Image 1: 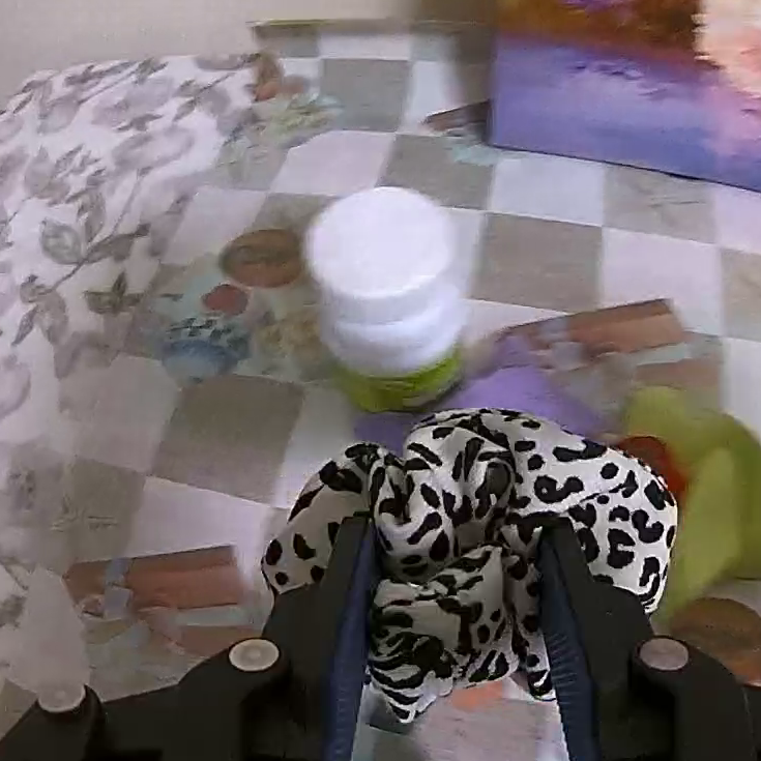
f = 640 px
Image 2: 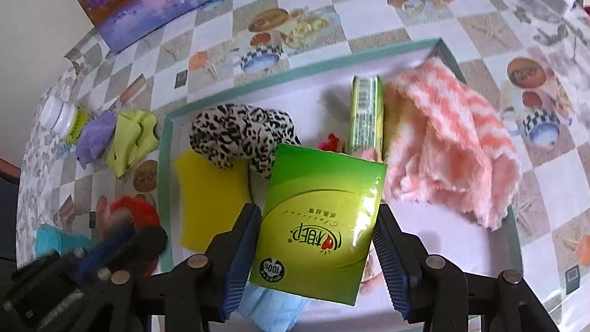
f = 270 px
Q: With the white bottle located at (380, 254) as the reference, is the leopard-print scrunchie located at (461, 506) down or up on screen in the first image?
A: Down
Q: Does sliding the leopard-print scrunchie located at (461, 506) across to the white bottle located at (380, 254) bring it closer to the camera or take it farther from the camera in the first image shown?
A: Farther
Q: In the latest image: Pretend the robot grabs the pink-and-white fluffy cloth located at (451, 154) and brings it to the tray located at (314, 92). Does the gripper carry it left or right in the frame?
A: Left
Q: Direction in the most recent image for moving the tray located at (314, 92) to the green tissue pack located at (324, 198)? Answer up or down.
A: Down
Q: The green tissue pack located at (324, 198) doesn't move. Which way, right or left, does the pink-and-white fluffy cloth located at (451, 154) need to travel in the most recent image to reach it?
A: Left
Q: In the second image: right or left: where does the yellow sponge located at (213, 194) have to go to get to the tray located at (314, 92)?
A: Right
